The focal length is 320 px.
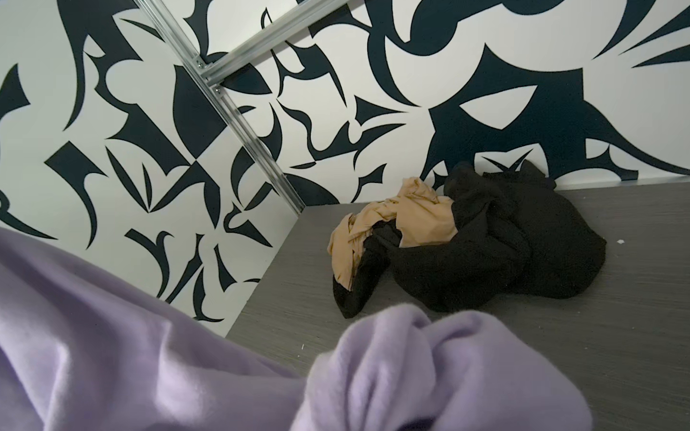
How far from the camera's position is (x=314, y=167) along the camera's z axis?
0.872 m

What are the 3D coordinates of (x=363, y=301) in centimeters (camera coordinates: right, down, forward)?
(3.3, 15.4, 59.7)

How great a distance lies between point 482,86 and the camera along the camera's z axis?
0.534 meters

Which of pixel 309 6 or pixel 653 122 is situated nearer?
pixel 653 122

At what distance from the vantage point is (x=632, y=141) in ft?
1.601

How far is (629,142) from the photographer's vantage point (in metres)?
0.490

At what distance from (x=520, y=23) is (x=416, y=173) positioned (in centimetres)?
31.5

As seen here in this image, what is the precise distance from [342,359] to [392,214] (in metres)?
0.519

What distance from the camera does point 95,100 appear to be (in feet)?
2.112

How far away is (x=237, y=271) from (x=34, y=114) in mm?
490

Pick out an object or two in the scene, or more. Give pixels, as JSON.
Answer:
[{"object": "cloth", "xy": [150, 374]}]

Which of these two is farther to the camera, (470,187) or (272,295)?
(272,295)

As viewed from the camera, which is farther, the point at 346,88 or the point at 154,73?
the point at 154,73

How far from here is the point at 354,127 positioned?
719 mm

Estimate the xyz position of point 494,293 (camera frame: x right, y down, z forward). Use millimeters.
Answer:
(207, 103, 443)

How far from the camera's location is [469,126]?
588 mm

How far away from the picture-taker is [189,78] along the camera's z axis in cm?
79.0

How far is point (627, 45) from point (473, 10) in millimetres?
195
